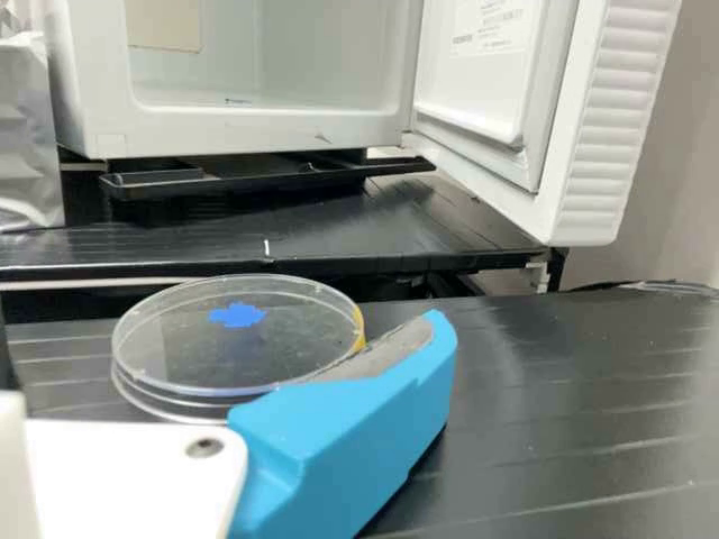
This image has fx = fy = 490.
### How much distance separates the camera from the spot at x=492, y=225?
around 15.1 inches

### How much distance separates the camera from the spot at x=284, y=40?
around 24.0 inches

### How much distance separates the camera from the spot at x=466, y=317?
around 8.9 inches

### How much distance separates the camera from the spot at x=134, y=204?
around 15.0 inches

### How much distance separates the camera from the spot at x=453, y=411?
around 6.4 inches

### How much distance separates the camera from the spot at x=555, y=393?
around 6.9 inches

